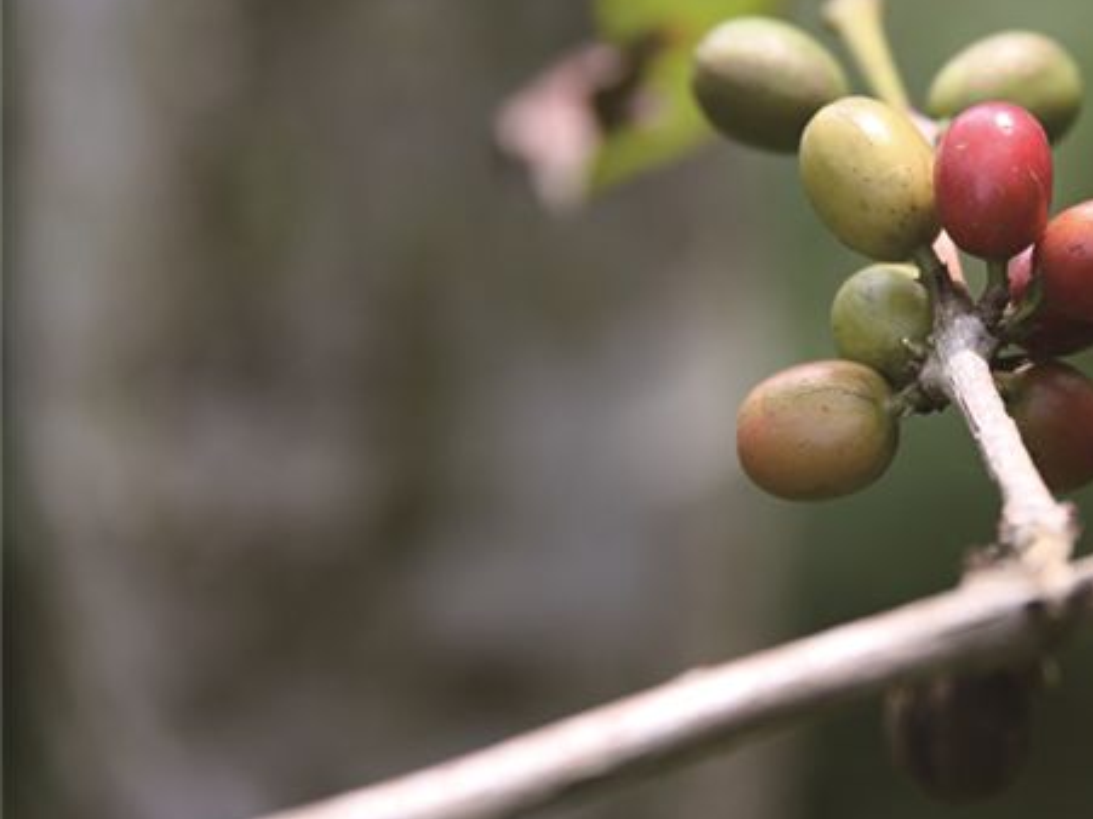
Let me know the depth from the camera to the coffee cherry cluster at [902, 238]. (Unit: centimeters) 28.0 centimeters from the camera.
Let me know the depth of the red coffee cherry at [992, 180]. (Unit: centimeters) 26.7 centimeters from the camera.
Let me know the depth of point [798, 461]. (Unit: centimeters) 26.5 centimeters from the camera.
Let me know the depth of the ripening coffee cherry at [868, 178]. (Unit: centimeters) 28.0 centimeters from the camera.
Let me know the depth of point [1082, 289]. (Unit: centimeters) 26.6 centimeters from the camera.
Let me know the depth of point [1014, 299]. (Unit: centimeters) 27.3 centimeters from the camera.
